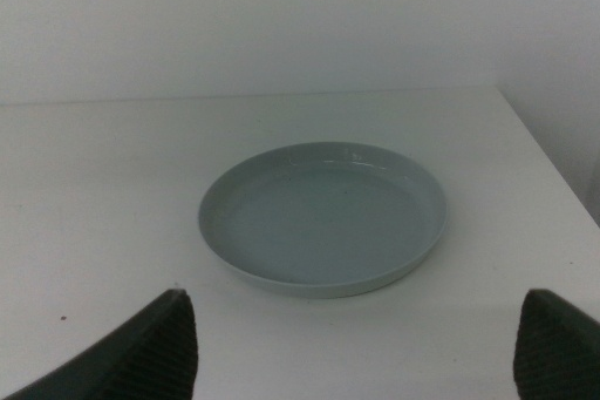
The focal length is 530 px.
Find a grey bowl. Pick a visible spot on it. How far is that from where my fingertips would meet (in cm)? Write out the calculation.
Where the fingertips would meet: pixel (357, 329), depth ≈ 11.9 cm
Grey bowl: pixel (322, 216), depth ≈ 40.7 cm
Forward = object depth − fingertip depth = 40.7 − 11.9 = 28.8 cm
Right of the fingertips ≈ -1.1 cm
Down from the fingertips ≈ -0.9 cm
Total distance = √(forward² + right² + down²) = √(28.8² + (-1.1)² + (-0.9)²) = 28.8 cm
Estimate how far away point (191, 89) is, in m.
0.619
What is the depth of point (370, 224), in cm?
39.8
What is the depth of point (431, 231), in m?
0.381
